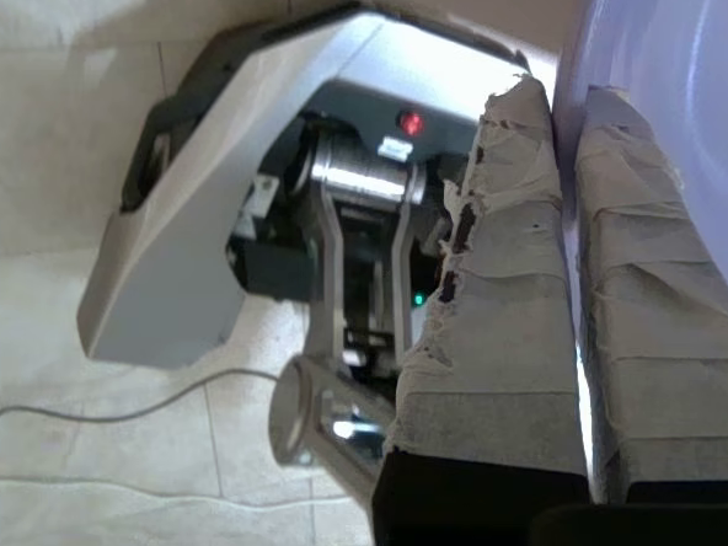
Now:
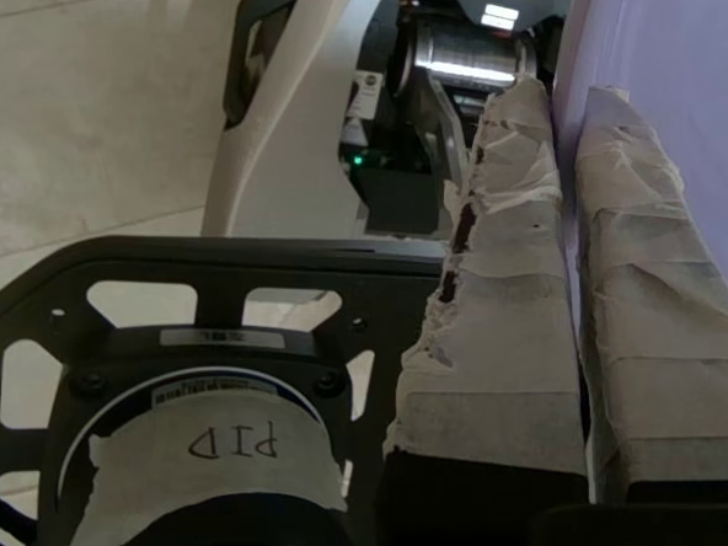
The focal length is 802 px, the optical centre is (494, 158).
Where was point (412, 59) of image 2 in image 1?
[309, 167]
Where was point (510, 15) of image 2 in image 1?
[405, 149]
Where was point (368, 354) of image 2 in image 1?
out of view
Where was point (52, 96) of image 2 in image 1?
out of view
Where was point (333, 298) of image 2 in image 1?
out of view
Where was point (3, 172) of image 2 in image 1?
out of view
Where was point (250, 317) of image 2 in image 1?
out of view
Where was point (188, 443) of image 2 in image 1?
out of view
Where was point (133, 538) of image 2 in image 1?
out of view
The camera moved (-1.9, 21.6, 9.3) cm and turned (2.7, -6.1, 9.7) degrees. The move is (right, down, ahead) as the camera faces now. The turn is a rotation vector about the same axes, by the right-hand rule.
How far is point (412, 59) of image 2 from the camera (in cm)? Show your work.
Match in image 1: (309, 167)
Lens distortion: small
Without the rotation = (309, 167) rotated by (-2.7, 6.1, -9.7) degrees = (404, 228)
Shift in y = 228 - 59 = 169 px
Pixels from centre = 228 - 158 = 70 px
Depth = (focal length * move down - pixels from centre * move ahead) / shift = (802 * 21.6 - 70 * 9.3) / 169 = (17323.2 - 651) / 169 = 16672.2 / 169 = 98.7 cm
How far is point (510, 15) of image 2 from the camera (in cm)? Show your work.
Match in image 1: (405, 149)
Lens distortion: small
Without the rotation = (405, 149) rotated by (-2.7, 6.1, -9.7) degrees = (493, 194)
Shift in y = 194 - 15 = 179 px
Pixels from centre = 194 - 158 = 36 px
Depth = (focal length * move down - pixels from centre * move ahead) / shift = (802 * 21.6 - 36 * 9.3) / 179 = (17323.2 - 334.8) / 179 = 16988.4 / 179 = 94.9 cm
